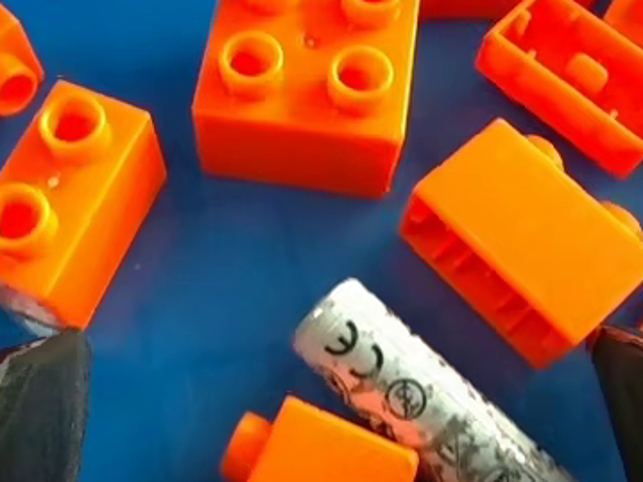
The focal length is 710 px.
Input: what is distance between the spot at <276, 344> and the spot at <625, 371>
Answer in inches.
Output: 1.8
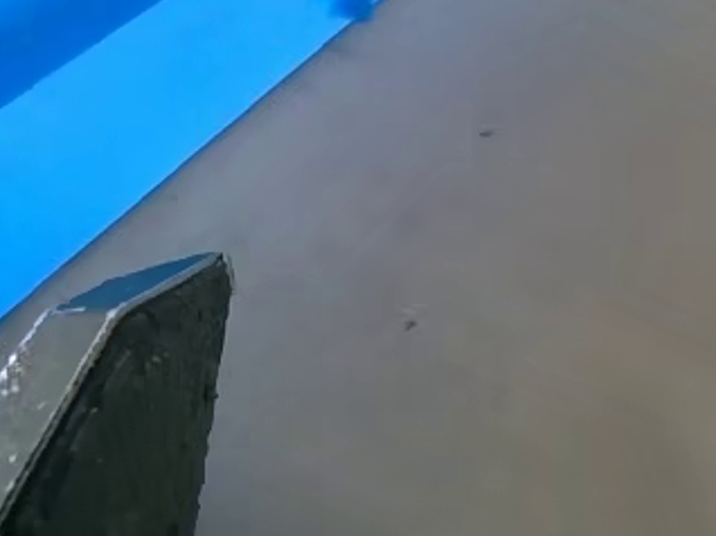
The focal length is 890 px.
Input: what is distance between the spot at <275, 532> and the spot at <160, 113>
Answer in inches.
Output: 2.9
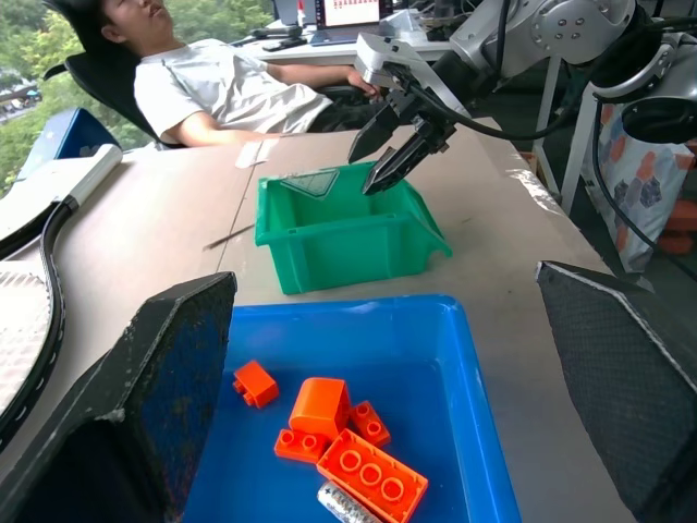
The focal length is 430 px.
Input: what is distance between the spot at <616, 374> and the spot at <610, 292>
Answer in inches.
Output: 0.5
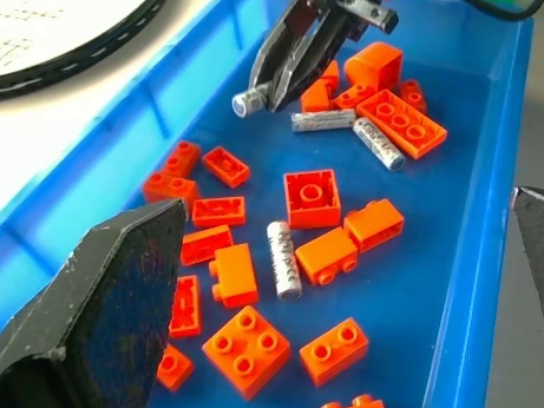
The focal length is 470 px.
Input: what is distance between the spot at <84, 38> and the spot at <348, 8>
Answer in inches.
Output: 10.3
